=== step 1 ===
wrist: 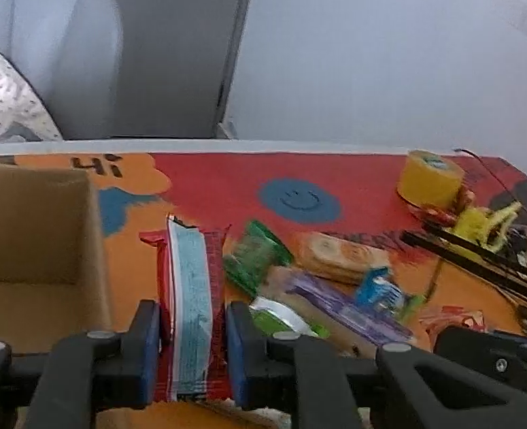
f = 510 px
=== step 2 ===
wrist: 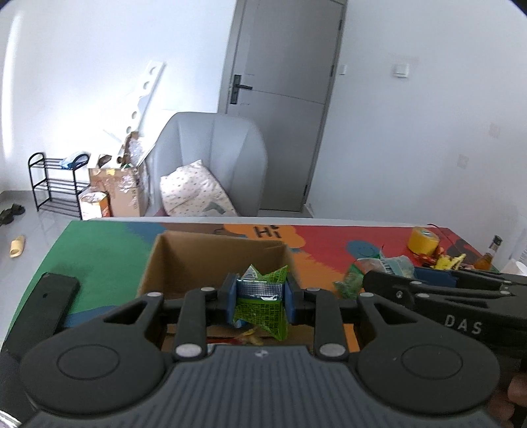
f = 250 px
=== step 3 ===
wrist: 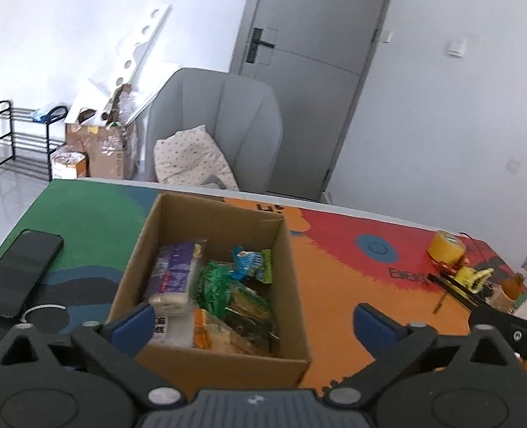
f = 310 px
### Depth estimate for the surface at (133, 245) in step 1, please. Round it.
I'd estimate 0.42 metres.

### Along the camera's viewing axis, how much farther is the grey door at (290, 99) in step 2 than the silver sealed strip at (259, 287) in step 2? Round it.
Depth difference is 1.62 metres.

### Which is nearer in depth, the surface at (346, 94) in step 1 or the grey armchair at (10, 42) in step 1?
Going with the grey armchair at (10, 42) in step 1.

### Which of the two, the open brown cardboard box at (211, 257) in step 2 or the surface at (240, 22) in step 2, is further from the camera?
Looks like the surface at (240, 22) in step 2.

